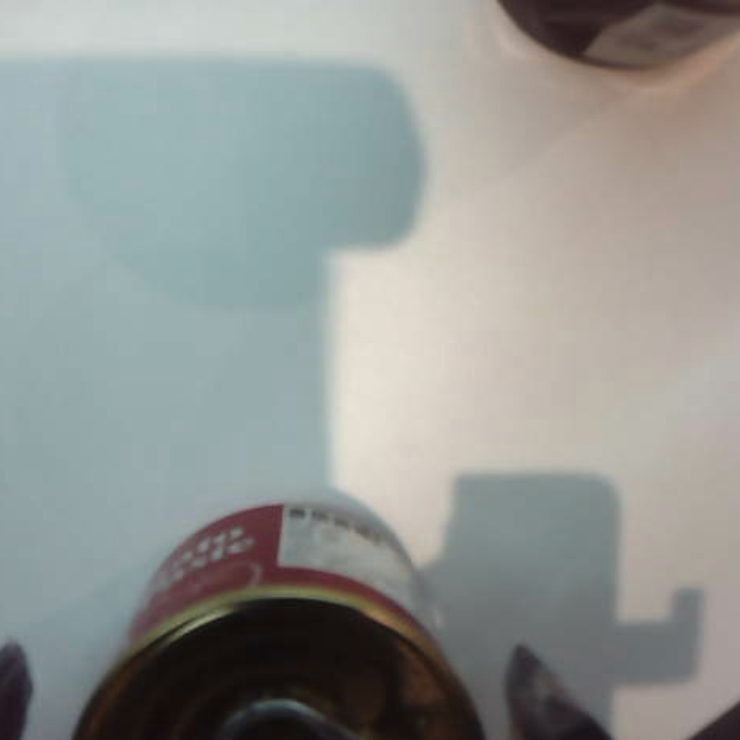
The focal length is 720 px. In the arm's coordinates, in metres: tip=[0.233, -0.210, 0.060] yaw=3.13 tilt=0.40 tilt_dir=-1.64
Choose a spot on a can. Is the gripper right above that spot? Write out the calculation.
Can: at (281, 642)
Going straight down, the gripper lands at: (265, 671)
Offset right in the picture ≈ 0.002 m
Offset up in the picture ≈ 0.007 m
Picture right, in the arm's axes = (cos(yaw), sin(yaw)) = (cos(3.13), sin(3.13)) = (-1.000, 0.012)
Picture up, in the arm's axes = (-sin(yaw), cos(yaw)) = (-0.012, -1.000)
Move = offset right × picture right + offset up × picture up = 0.002 × (-1.000, 0.012) + 0.007 × (-0.012, -1.000) = (-0.002, -0.007) m
Target = tip + move = (0.233, -0.210) + (-0.002, -0.007) = (0.231, -0.217) m
Length of the move = √((-0.002)² + (-0.007)²) = 0.007 m
Lined up (within 0.02 m)? 0.007 < 0.02, so yes
